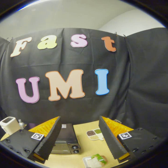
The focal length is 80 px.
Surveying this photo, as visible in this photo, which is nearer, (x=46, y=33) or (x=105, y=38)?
(x=46, y=33)

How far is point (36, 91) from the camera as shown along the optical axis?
64.5 centimetres

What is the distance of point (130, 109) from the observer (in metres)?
0.818

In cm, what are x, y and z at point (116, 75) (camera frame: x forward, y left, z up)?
(86.1, -38.6, 11.4)

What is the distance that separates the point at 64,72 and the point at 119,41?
3.113ft

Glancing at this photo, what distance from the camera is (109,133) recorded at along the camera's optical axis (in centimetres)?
7.8

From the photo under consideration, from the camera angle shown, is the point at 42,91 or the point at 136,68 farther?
the point at 136,68

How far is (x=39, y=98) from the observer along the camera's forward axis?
654 millimetres

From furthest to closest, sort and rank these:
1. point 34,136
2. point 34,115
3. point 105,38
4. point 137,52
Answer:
1. point 105,38
2. point 137,52
3. point 34,115
4. point 34,136

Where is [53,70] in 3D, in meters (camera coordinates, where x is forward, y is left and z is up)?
(0.684, 0.286, 0.150)

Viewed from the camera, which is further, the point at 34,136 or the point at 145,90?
the point at 145,90

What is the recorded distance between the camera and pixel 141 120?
60.7 cm

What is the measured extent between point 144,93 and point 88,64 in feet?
2.373

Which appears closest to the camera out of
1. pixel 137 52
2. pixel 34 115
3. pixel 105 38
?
pixel 34 115

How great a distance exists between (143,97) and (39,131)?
0.950m

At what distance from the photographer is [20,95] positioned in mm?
599

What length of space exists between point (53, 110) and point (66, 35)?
0.976m

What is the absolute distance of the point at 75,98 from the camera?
0.736 m

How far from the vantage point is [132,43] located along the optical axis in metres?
0.780

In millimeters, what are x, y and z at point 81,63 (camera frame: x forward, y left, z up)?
(754, 26, 245)

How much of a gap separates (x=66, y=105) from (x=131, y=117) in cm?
85.2

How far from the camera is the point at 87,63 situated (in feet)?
2.532

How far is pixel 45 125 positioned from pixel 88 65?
747 mm
